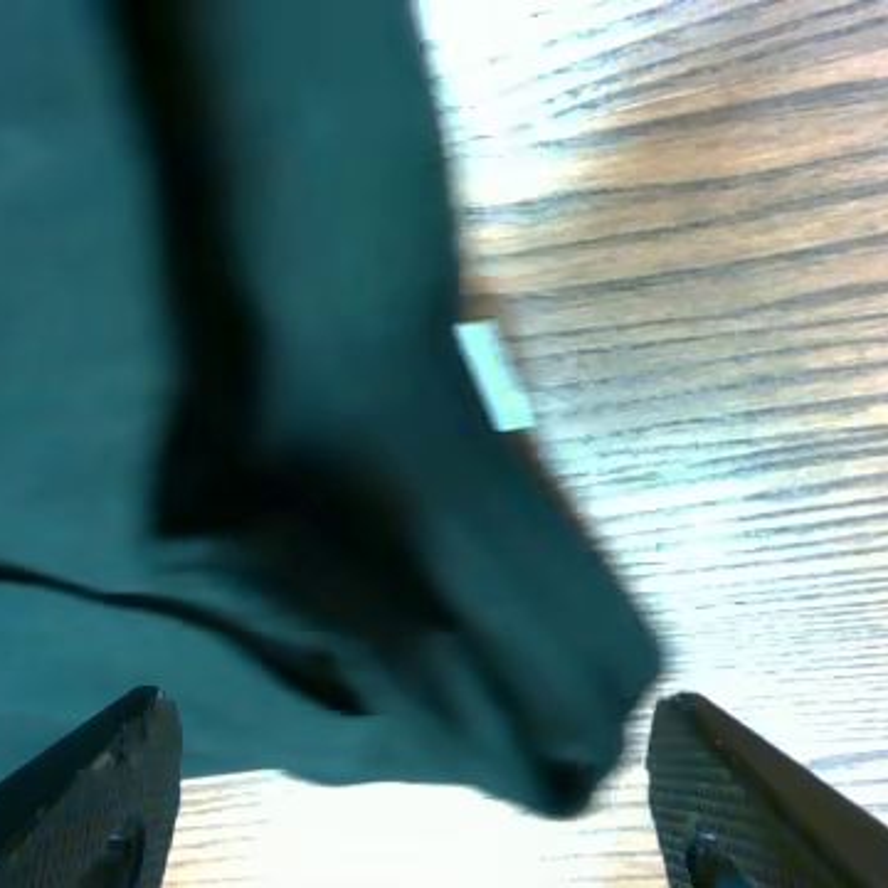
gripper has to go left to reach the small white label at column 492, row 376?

No

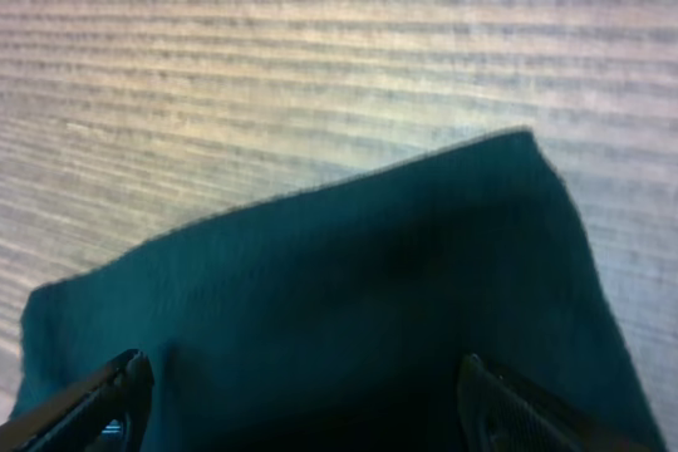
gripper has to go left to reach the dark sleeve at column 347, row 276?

No

